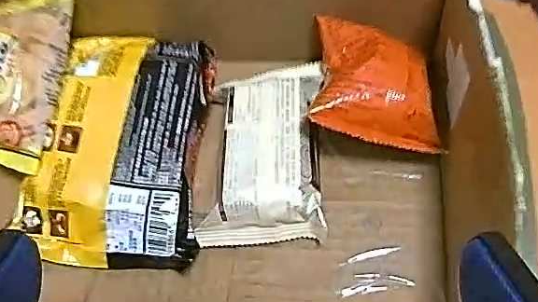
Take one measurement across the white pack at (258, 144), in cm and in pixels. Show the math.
True span ≈ 10.4 cm
Opposite edges: (257, 73), (261, 245)
Span in the image = √((261 − 257)² + (245 − 73)²) = 172 px
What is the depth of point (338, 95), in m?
0.311
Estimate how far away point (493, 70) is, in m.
0.246
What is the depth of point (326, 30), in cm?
35.2
